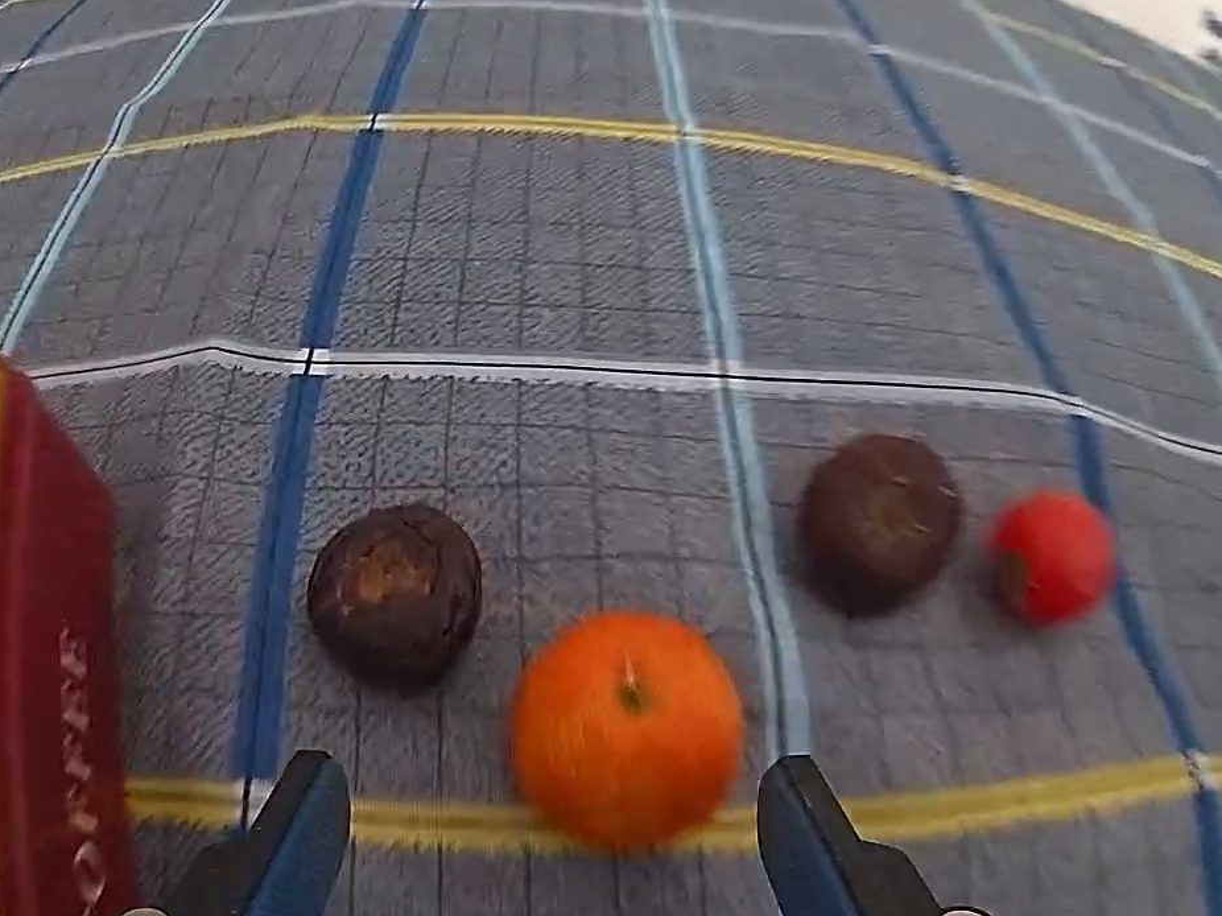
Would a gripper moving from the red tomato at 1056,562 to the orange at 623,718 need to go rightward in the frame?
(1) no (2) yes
1
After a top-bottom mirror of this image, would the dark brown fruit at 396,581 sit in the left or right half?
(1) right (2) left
2
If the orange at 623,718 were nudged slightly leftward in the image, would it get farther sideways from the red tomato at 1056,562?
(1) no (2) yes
2
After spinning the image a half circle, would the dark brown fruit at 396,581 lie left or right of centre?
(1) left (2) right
2
